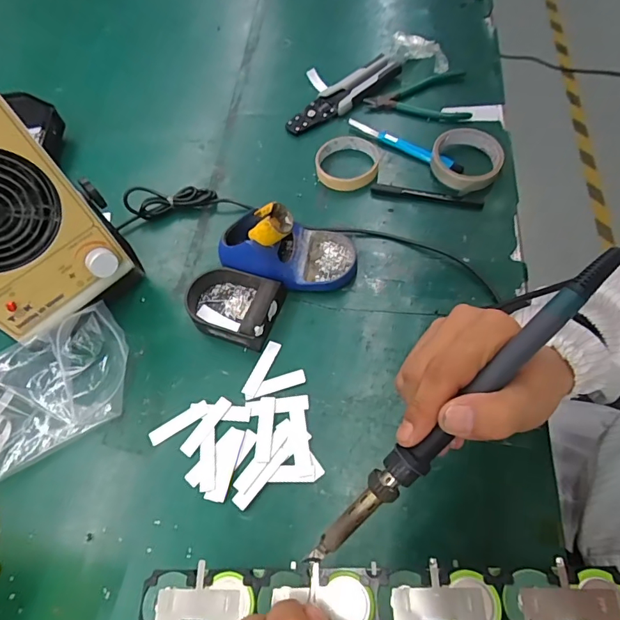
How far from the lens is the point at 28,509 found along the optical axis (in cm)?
43.2

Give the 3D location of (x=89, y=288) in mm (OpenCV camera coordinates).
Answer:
(-233, -23, 479)

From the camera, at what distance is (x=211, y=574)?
0.28 meters

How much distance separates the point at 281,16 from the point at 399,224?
1.592 ft

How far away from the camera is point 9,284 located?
425mm

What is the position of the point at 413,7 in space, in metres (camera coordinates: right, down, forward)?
(0.170, -0.497, 0.745)

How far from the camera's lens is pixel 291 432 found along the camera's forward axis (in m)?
0.44

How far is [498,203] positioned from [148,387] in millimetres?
460

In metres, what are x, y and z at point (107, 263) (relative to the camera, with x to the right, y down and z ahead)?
(-0.208, -0.048, 0.466)

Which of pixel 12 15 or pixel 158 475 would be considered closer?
pixel 158 475

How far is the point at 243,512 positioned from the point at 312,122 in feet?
1.68

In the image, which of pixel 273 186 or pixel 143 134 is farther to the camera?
pixel 143 134

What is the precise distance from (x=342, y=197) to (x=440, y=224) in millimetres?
131

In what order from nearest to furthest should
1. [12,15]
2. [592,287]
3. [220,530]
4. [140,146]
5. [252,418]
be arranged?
1. [592,287]
2. [220,530]
3. [252,418]
4. [140,146]
5. [12,15]

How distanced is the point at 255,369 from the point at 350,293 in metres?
0.14

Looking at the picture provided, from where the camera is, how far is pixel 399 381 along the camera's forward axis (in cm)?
27.9

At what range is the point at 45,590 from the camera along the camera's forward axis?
405mm

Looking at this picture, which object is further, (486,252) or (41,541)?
(486,252)

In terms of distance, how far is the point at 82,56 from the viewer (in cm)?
73.7

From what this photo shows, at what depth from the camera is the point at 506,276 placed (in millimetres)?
508

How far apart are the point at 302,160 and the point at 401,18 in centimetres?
33.6

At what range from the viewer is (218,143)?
637 mm

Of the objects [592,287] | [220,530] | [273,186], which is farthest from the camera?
[273,186]
